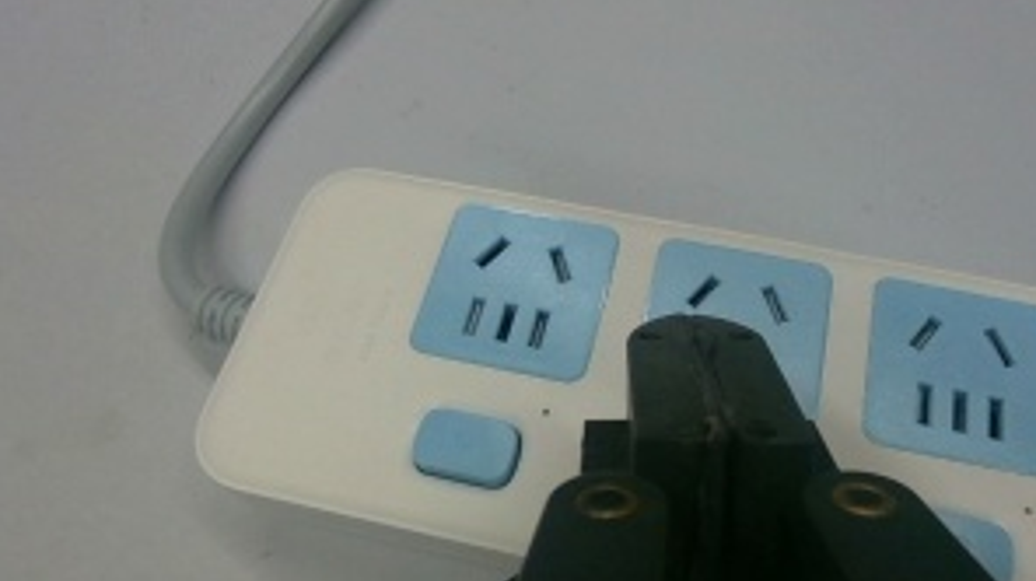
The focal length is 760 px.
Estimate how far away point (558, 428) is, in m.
0.135
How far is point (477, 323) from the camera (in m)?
0.145
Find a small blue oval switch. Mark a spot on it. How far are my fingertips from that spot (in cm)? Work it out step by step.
Where the fingertips would meet: at (681, 379), depth ≈ 11.2 cm
Small blue oval switch: at (467, 449), depth ≈ 13.2 cm
Forward = object depth - fingertip depth = 13.2 - 11.2 = 2.0 cm
Right of the fingertips ≈ -3.6 cm
Down from the fingertips ≈ 1.3 cm
Straight-line distance = √(forward² + right² + down²) = √(2.0² + (-3.6)² + 1.3²) = 4.3 cm
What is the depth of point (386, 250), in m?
0.151
